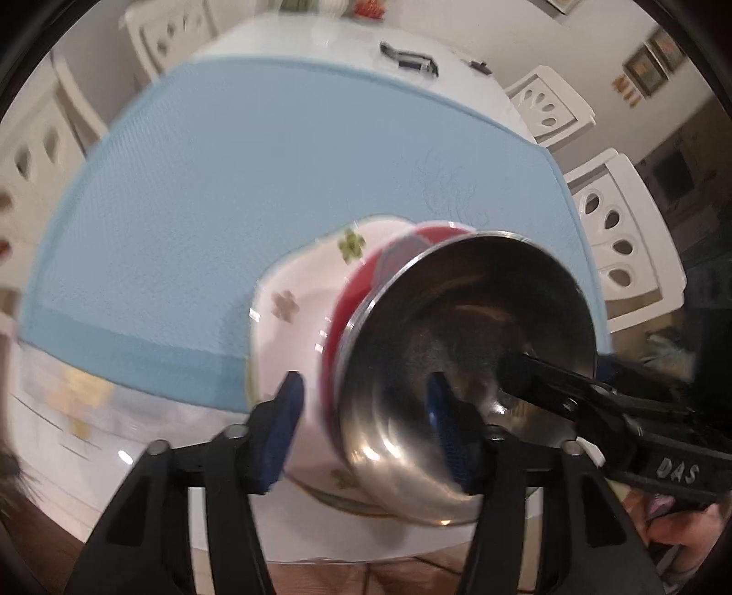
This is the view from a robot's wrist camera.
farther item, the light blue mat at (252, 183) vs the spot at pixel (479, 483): the light blue mat at (252, 183)
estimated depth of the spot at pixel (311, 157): 26.0 centimetres
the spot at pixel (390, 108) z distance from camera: 33.1 centimetres
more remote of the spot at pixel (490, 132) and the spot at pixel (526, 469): the spot at pixel (490, 132)
